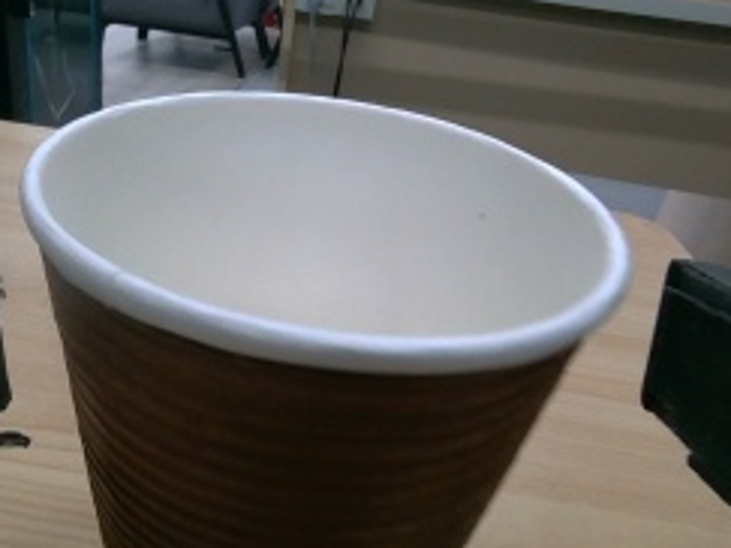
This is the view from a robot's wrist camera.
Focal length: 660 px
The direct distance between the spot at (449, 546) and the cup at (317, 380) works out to 4.7 cm.
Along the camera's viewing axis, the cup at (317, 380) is 6.6 cm out.
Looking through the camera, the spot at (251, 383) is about 6.7 cm away.
